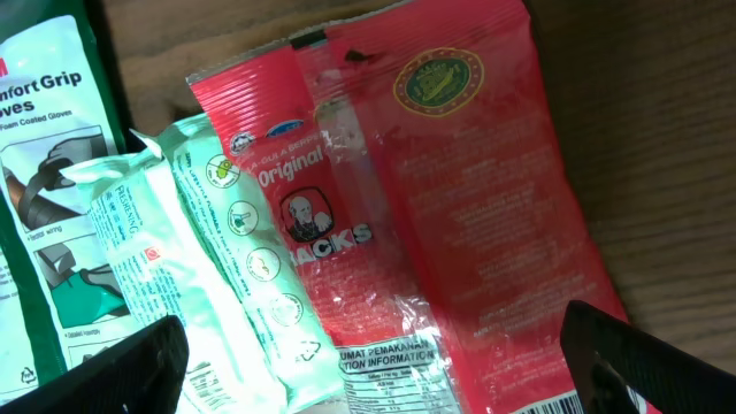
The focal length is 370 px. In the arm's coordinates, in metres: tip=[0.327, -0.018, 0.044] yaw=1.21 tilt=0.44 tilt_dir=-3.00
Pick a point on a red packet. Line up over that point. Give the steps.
Red packet: at (380, 116)
Going straight down, the gripper lands at: (382, 310)
Offset right in the image: about -0.001 m
Offset up in the image: about 0.063 m
Image right, in the arm's axes = (cos(yaw), sin(yaw)) = (cos(1.21), sin(1.21)) = (0.353, 0.936)
Image up, in the arm's axes = (-sin(yaw), cos(yaw)) = (-0.936, 0.353)
Move = offset right * image right + offset up * image up = -0.001 * (0.353, 0.936) + 0.063 * (-0.936, 0.353) = (-0.059, 0.021) m
Target = tip + move = (0.327, -0.018) + (-0.059, 0.021) = (0.268, 0.003) m
Distance to move = sqrt((-0.059)^2 + 0.021^2) = 0.063 m
Already lined up (within 0.02 m)? 0.063 >= 0.02, so no
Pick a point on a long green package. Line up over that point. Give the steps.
Long green package: at (173, 282)
Going straight down, the gripper lands at: (382, 310)
Offset right in the image: about -0.084 m
Offset up in the image: about 0.002 m
Image right, in the arm's axes = (cos(yaw), sin(yaw)) = (cos(1.21), sin(1.21)) = (0.353, 0.936)
Image up, in the arm's axes = (-sin(yaw), cos(yaw)) = (-0.936, 0.353)
Move = offset right * image right + offset up * image up = -0.084 * (0.353, 0.936) + 0.002 * (-0.936, 0.353) = (-0.032, -0.078) m
Target = tip + move = (0.327, -0.018) + (-0.032, -0.078) = (0.295, -0.096) m
Distance to move = sqrt((-0.032)^2 + (-0.078)^2) = 0.084 m
Already lined up (within 0.02 m)? 0.084 >= 0.02, so no
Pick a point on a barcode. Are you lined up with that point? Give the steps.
Barcode: at (202, 377)
Going straight down, the gripper lands at: (382, 310)
Offset right in the image: about -0.074 m
Offset up in the image: about -0.035 m
Image right, in the arm's axes = (cos(yaw), sin(yaw)) = (cos(1.21), sin(1.21)) = (0.353, 0.936)
Image up, in the arm's axes = (-sin(yaw), cos(yaw)) = (-0.936, 0.353)
Move = offset right * image right + offset up * image up = -0.074 * (0.353, 0.936) + (-0.035) * (-0.936, 0.353) = (0.007, -0.082) m
Target = tip + move = (0.327, -0.018) + (0.007, -0.082) = (0.334, -0.100) m
Distance to move = sqrt(0.007^2 + (-0.082)^2) = 0.082 m
Lined up (within 0.02 m)? 0.082 >= 0.02, so no
